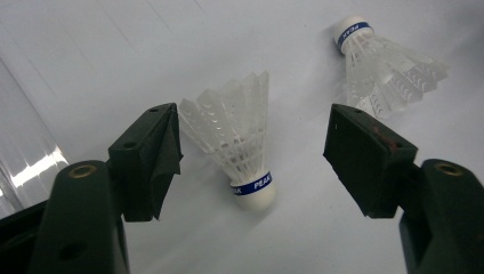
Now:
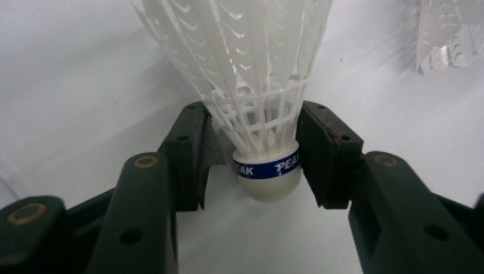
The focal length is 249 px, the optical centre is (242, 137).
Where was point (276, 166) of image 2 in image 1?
[254, 184]
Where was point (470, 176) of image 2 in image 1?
hidden
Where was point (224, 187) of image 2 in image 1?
[228, 205]
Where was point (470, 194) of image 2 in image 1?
hidden
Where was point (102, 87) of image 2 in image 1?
hidden
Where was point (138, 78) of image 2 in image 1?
hidden
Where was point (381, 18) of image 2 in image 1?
[325, 91]
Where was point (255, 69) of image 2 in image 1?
[240, 128]
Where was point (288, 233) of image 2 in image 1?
[274, 237]
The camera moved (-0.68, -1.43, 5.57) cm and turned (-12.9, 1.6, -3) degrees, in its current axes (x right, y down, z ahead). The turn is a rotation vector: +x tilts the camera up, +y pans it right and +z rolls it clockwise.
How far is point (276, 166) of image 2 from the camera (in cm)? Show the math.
Match in image 1: (254, 184)
Lens distortion: small
Without the rotation = (254, 184) rotated by (12.9, -1.6, 3) degrees = (246, 128)
Disparity in y = 128 - 166 = -38 px
Pixels from centre = 128 - 137 = -9 px
Depth = (focal length · move down - pixels from centre · move ahead) / disparity = (249 · (-1.43) - (-9) · 5.57) / (-38) = (-356.07 - (-50.13)) / (-38) = -305.94 / (-38) = 8.1 cm
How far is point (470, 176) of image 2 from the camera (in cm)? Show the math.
Match in image 1: hidden, so can't triangulate
Depth ≈ 13.6 cm
